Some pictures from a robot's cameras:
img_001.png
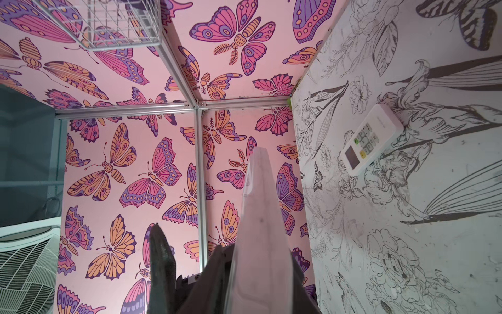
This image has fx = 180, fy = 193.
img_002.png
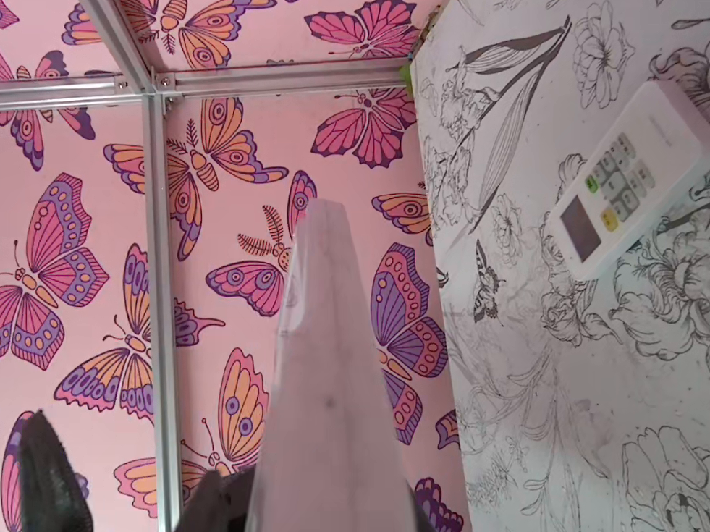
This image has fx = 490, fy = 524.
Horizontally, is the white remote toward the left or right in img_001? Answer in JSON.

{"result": "right"}

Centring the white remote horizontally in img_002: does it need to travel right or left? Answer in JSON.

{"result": "left"}

